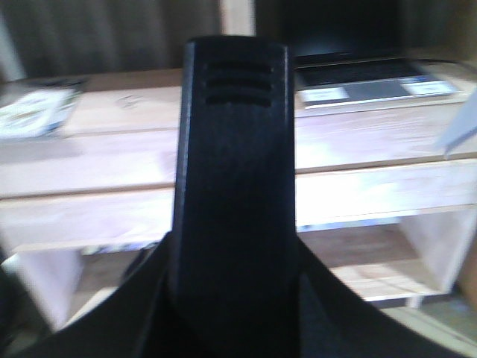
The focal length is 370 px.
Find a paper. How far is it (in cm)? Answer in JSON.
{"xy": [317, 95], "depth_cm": 76.8}
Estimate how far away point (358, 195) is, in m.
0.692
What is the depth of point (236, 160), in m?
0.094
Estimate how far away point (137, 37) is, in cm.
82.5
